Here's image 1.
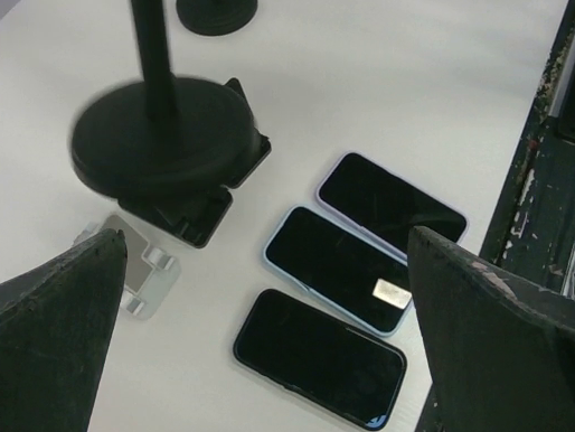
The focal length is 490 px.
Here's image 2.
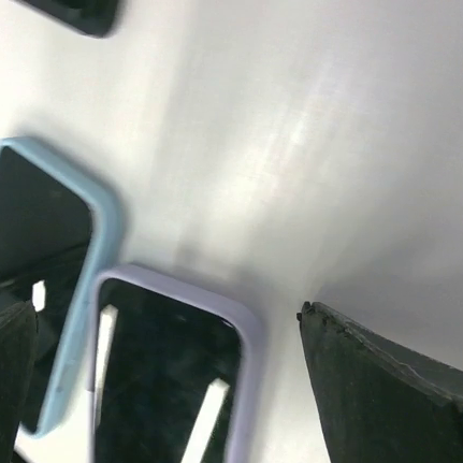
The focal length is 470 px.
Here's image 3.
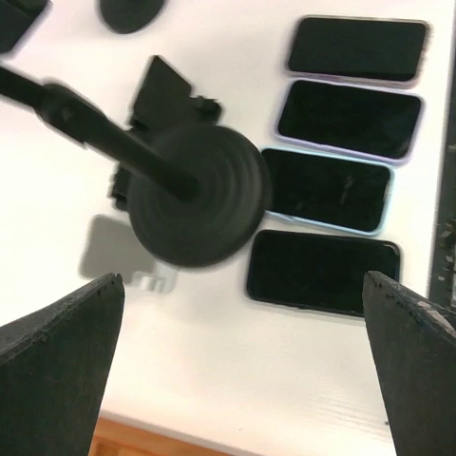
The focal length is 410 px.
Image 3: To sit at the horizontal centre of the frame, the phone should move left.
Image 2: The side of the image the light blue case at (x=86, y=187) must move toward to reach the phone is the right.
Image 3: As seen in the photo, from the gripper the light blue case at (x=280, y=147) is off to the right.
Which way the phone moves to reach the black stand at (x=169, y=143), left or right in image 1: left.
